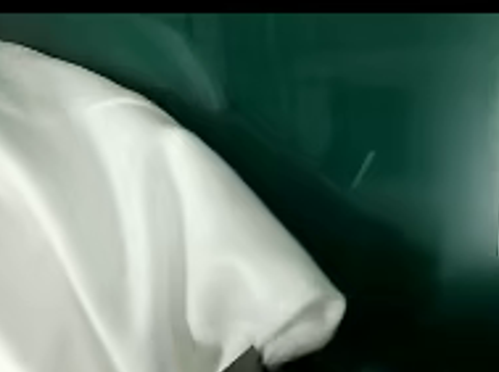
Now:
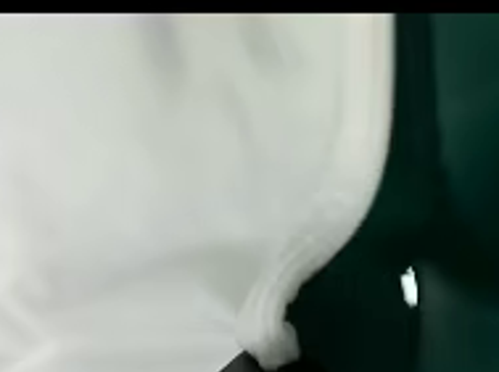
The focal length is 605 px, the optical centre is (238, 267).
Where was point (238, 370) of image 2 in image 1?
on the gripper
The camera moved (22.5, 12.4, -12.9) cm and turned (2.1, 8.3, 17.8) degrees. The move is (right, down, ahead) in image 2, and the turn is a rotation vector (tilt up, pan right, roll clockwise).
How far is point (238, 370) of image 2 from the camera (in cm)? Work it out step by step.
Match in image 1: it moves with the camera, so can't triangulate
Depth ≈ 14.3 cm
